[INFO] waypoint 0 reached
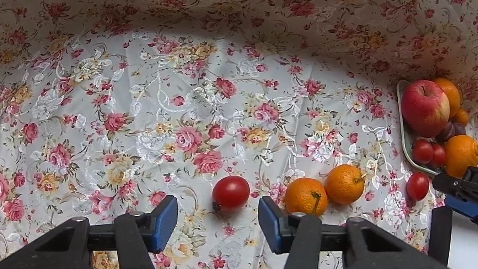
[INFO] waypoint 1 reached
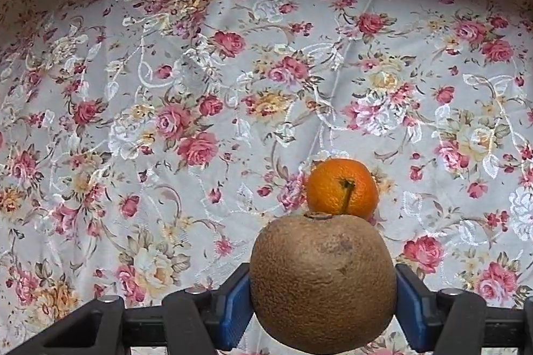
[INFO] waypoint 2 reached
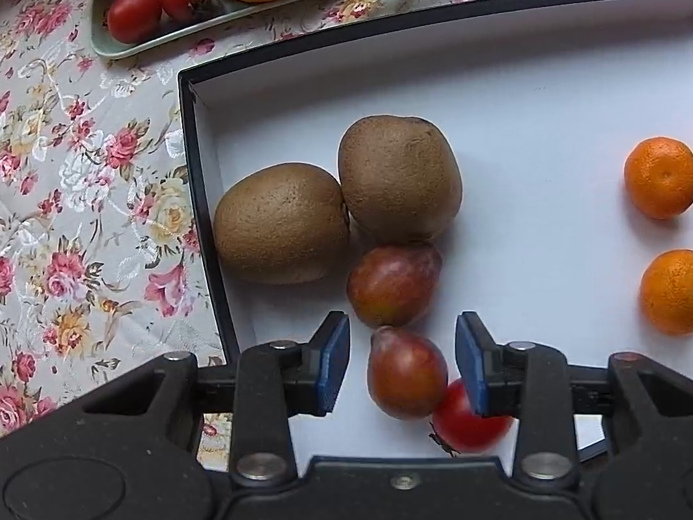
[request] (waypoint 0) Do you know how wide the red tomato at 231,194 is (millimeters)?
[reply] 34
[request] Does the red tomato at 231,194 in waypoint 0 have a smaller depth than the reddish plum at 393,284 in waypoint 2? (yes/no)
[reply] No.
